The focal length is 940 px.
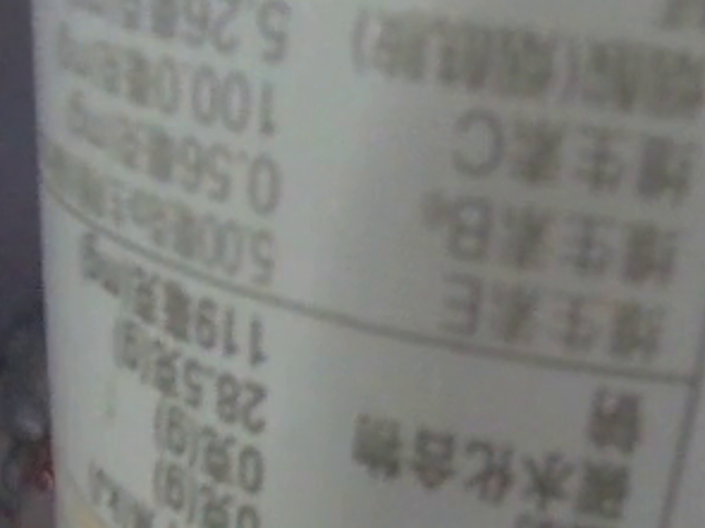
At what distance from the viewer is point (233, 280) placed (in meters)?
0.047

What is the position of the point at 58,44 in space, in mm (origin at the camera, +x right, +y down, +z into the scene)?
(-16, -12, 54)

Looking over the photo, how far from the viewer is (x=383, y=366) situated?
4.4 cm

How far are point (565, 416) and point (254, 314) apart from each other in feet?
0.051

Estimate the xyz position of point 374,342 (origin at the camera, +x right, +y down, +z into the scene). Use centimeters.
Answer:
(0.1, 0.4, 4.4)

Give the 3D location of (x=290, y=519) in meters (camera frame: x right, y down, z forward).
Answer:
(-0.003, 0.013, 0.047)

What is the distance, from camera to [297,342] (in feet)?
0.149

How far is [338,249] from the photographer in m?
0.044

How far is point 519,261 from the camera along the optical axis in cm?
4.2

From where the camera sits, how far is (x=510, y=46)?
4.0cm

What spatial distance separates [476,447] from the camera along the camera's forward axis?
0.043 m

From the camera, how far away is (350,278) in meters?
0.044

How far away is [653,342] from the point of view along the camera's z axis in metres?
0.041

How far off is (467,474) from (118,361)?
0.81 inches

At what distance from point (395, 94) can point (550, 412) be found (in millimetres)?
16
